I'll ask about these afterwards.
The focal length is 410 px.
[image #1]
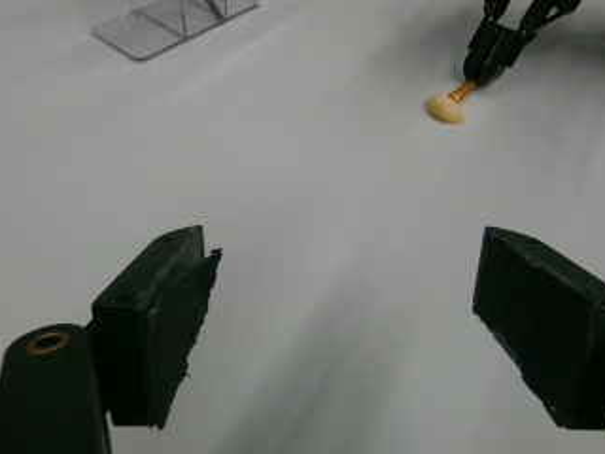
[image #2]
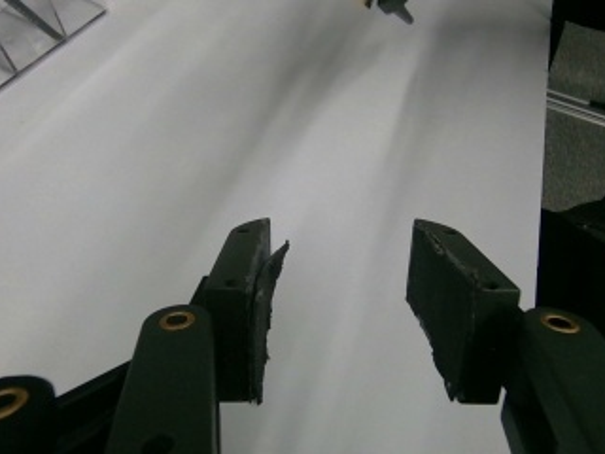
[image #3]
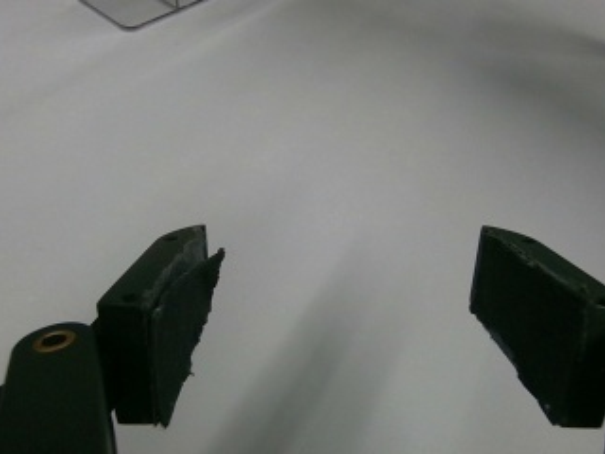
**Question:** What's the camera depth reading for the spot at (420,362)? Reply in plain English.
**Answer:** Approximately 6.8 in.

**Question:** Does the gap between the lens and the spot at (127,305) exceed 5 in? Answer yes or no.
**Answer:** No

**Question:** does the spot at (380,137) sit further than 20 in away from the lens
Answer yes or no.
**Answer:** No

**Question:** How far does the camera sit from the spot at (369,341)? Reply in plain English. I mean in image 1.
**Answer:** It's roughly 7.3 in from the lens.

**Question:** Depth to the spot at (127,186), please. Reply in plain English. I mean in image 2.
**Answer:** Roughly 8.8 in from the viewpoint.

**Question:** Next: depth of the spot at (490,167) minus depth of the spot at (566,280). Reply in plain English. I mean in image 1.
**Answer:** By about 7.2 in.

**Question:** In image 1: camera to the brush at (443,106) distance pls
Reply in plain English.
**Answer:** Roughly 10.9 in from the viewpoint.

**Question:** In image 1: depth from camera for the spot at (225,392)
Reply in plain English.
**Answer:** Looks like 6.6 in.

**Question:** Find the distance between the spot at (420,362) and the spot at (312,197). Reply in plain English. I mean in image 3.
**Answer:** They're about 3.8 in apart.

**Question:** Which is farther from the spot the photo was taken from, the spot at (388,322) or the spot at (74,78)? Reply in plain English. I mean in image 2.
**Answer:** The spot at (74,78), I'd say.

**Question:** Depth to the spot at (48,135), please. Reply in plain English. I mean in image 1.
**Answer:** The spot at (48,135) sits about 9.4 in away.

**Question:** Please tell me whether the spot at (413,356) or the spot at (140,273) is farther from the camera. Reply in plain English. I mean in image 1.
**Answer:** The spot at (413,356), by depth.

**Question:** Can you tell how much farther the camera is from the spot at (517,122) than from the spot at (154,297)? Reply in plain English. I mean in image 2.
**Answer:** 3.1 in farther.

